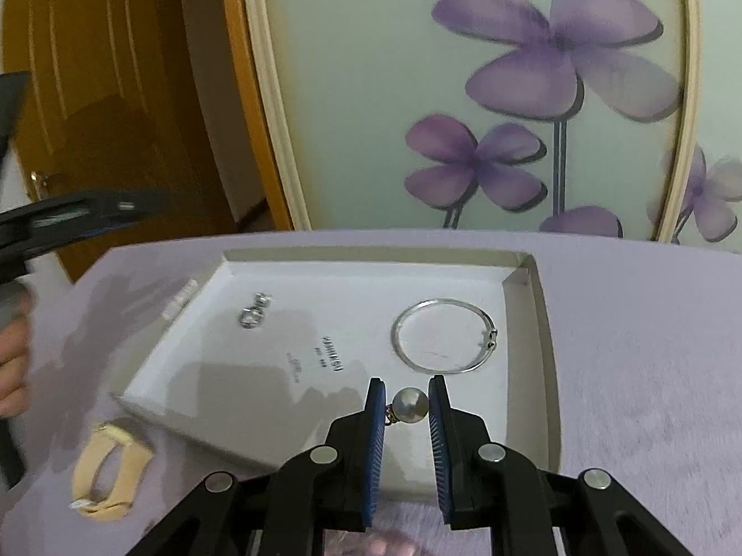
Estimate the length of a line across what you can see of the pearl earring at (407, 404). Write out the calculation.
True size ≈ 1.4 cm
Edges: (407, 387), (408, 423)
Size in the image = √((408 − 407)² + (423 − 387)²) = 36 px
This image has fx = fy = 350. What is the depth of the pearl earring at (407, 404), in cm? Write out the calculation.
Distance from the camera = focal length × true size ÷ size in the image = 350 × 1.4 ÷ 36 = 13.6 cm
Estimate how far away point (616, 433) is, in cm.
16.3
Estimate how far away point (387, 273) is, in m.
0.29
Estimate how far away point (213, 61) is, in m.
1.42
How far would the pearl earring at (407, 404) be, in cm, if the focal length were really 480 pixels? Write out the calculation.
Distance from the camera = focal length × true size ÷ size in the image = 480 × 1.4 ÷ 36 = 18.7 cm
